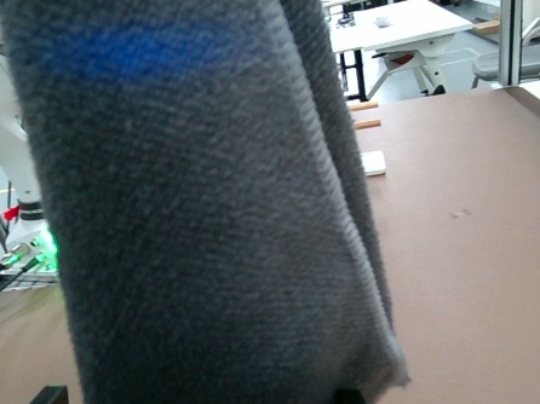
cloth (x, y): column 200, row 179
